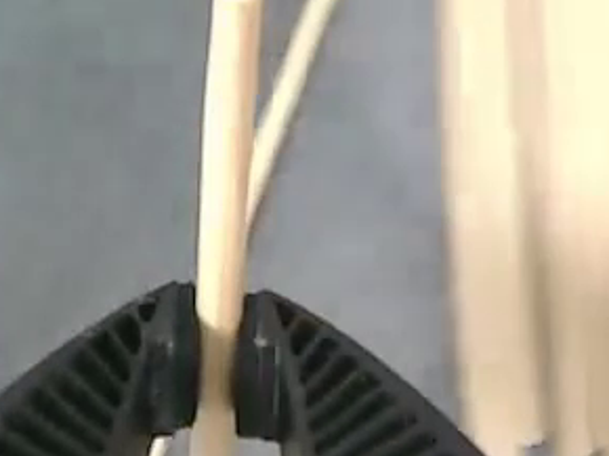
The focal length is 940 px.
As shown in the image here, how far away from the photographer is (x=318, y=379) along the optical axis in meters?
0.114

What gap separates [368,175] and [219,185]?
11.1 centimetres

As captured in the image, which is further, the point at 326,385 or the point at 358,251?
the point at 358,251

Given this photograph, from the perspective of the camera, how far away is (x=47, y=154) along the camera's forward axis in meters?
0.227

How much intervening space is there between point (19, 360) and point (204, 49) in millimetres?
87

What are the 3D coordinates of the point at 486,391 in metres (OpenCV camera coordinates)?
(0.044, 0.039, 0.232)

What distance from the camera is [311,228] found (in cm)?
23.1

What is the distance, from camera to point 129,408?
4.17 inches

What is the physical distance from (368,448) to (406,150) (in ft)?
0.452

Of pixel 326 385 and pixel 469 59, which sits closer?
pixel 326 385

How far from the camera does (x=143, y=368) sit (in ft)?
0.371

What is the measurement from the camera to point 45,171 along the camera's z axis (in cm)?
22.7

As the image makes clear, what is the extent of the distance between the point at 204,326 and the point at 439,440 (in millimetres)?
40

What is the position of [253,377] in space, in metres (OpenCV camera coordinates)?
(-0.006, 0.019, 0.121)

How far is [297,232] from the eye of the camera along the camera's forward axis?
0.231 m

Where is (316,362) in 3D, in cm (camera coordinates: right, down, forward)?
(0.1, 1.7, 11.9)

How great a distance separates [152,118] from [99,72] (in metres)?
0.017

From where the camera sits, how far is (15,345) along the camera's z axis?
22.7 cm

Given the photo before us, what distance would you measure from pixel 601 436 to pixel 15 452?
17.1 centimetres

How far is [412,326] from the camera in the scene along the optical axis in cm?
23.2

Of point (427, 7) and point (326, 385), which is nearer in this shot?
point (326, 385)
